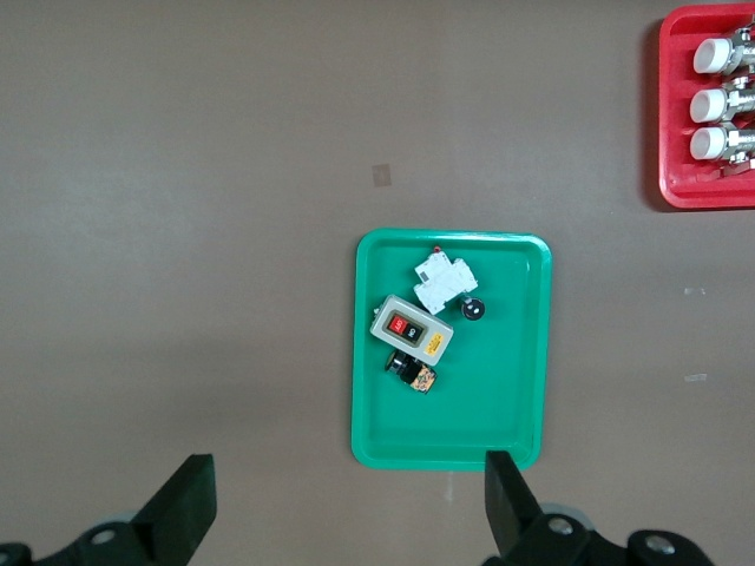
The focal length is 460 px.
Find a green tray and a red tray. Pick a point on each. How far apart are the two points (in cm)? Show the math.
Green tray: at (484, 403), depth ≈ 65.1 cm
Red tray: at (693, 183), depth ≈ 62.8 cm
Difference across the image ≈ 42.2 cm
Depth difference = 65.1 − 62.8 = 2.3 cm
Distance = √(difference across the image² + depth difference²) = √(42.2² + 2.3²) = 42.3 cm
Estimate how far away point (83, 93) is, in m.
0.61
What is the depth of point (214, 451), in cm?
65.3
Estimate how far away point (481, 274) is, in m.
0.64
